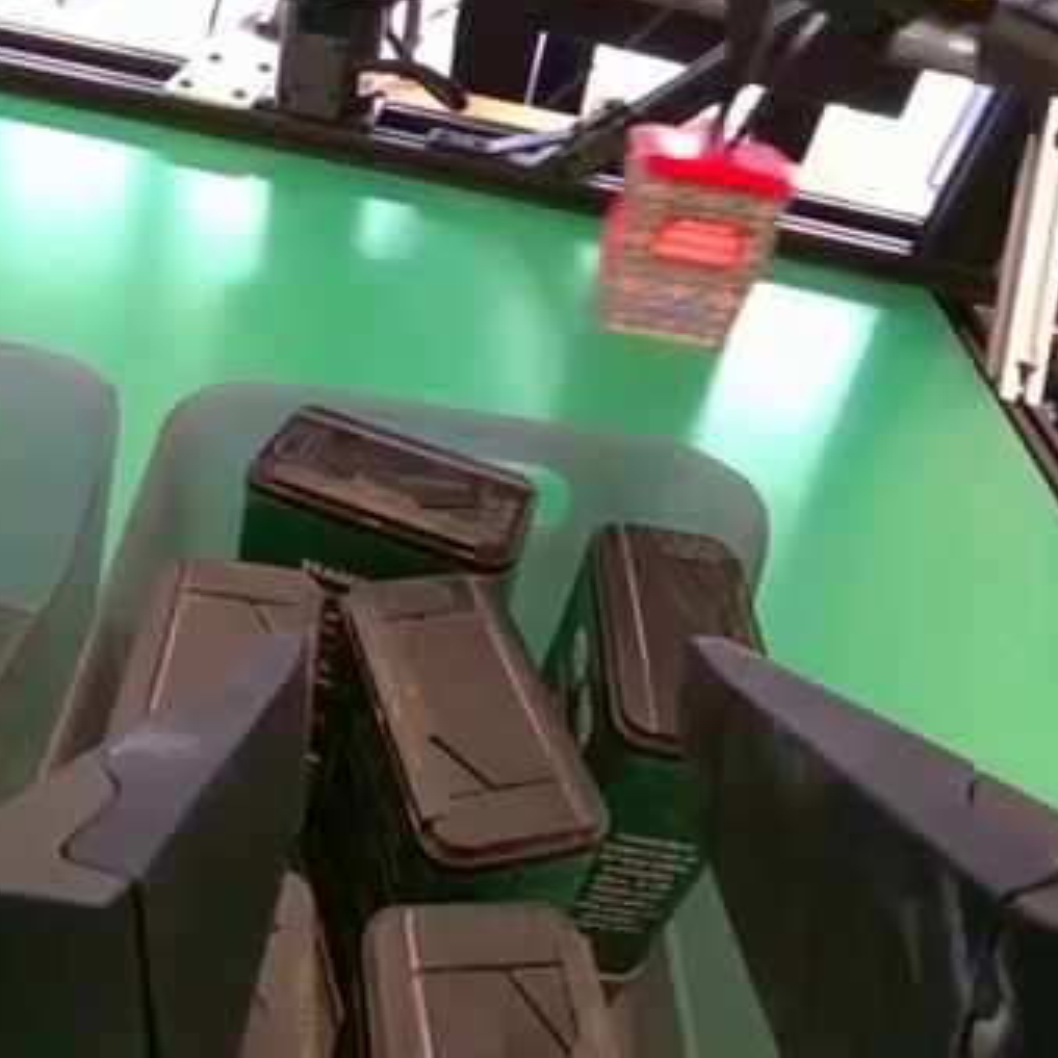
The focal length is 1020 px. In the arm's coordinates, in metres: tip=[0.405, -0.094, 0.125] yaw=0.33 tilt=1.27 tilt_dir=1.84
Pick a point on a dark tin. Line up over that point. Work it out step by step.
Dark tin: at (482, 984)
Going straight down, the gripper lands at: (405, 894)
Gap right in the image ≈ 0.010 m
Gap up in the image ≈ -0.012 m
Image right, in the arm's axes = (cos(yaw), sin(yaw)) = (cos(0.33), sin(0.33)) = (0.946, 0.324)
Image up, in the arm's axes = (-sin(yaw), cos(yaw)) = (-0.324, 0.946)
Move = gap right · image right + gap up · image up = 0.010 · (0.946, 0.324) + (-0.012) · (-0.324, 0.946) = (0.013, -0.008) m
Target = tip + move = (0.405, -0.094) + (0.013, -0.008) = (0.418, -0.102) m
Length of the move = √(0.013² + (-0.008)²) = 0.015 m
Lined up before moving (within 0.02 m)? 0.015 < 0.02, so yes
